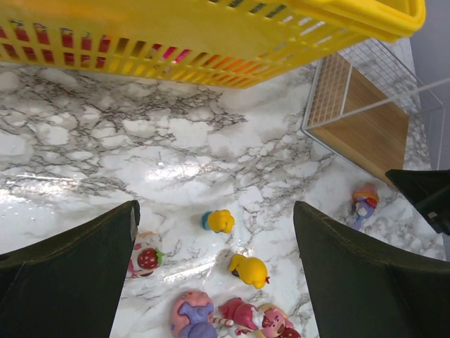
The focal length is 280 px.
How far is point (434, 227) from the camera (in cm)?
38.4
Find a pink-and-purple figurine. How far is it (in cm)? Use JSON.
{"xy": [366, 198], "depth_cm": 52.1}
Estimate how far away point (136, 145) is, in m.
0.34
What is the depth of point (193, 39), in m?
0.25
